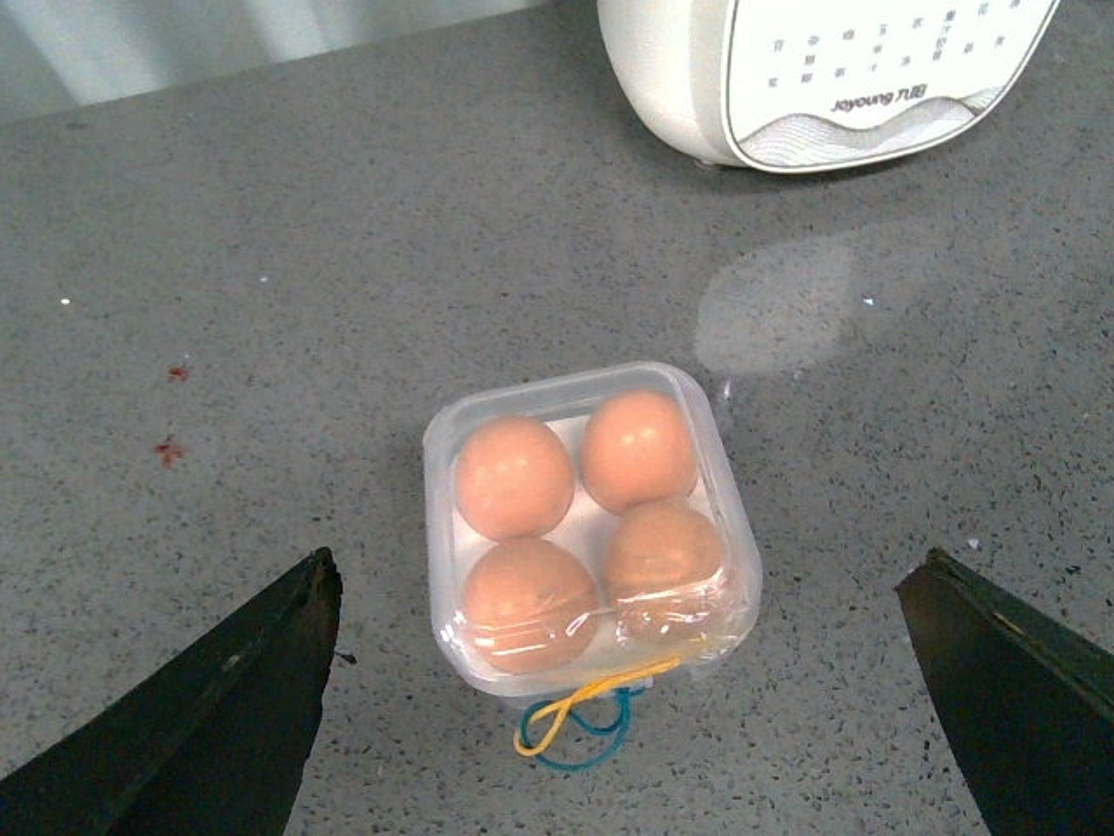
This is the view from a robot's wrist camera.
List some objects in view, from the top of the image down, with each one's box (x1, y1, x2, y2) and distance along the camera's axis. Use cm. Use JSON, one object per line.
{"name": "white appliance", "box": [599, 0, 1058, 172], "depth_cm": 31.0}
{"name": "clear plastic container", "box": [423, 362, 762, 705], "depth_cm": 20.3}
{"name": "orange ball", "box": [581, 390, 698, 514], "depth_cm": 22.3}
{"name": "orange ball", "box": [456, 416, 574, 540], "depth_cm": 22.2}
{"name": "orange ball", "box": [602, 500, 726, 641], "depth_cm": 20.2}
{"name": "orange ball", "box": [461, 538, 599, 674], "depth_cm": 19.7}
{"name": "yellow rubber band", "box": [513, 655, 682, 758], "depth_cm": 20.1}
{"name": "blue rubber band", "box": [519, 688, 644, 773], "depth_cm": 20.9}

